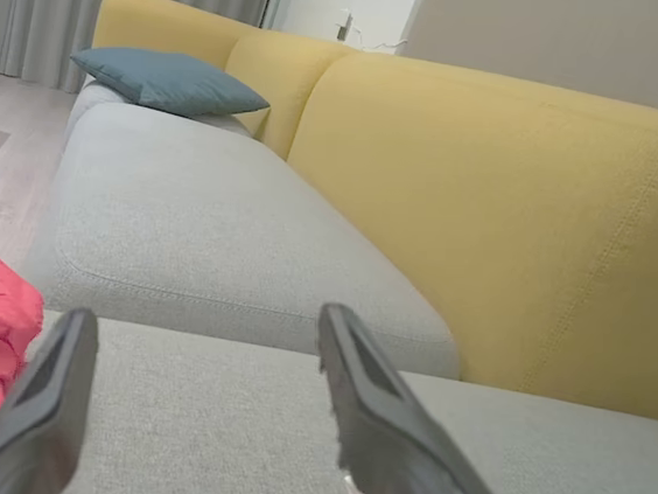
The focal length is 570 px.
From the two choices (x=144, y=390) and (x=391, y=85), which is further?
(x=391, y=85)

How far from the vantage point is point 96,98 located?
160.2cm

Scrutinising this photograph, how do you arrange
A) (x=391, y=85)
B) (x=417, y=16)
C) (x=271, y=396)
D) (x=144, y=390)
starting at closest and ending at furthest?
(x=144, y=390)
(x=271, y=396)
(x=391, y=85)
(x=417, y=16)

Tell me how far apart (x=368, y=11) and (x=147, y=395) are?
6.980 ft

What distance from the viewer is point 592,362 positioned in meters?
0.77

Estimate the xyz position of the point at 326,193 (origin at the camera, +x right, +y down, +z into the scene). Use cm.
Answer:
(-1.0, -12.8, 141.0)

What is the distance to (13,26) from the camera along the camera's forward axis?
313.9 cm

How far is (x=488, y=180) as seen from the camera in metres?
0.92

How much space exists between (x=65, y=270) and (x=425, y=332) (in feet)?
1.51

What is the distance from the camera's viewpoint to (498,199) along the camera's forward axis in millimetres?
881

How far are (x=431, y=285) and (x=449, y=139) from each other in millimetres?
253

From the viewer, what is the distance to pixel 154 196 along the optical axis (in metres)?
0.80

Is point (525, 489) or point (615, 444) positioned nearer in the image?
point (525, 489)

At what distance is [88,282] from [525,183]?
1.947ft

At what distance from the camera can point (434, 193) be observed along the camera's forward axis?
1021 mm

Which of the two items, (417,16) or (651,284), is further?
(417,16)

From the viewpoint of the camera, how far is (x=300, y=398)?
0.43 meters

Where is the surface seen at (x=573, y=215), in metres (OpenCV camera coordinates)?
(0.288, -0.037, 0.762)

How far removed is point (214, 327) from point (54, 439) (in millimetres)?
569

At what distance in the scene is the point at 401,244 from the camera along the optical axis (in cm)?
106.7

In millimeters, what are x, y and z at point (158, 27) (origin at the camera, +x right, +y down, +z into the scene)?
(-816, -1065, 2696)

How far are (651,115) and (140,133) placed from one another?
865 mm

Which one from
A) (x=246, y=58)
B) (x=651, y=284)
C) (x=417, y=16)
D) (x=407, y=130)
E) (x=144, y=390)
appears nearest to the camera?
(x=144, y=390)
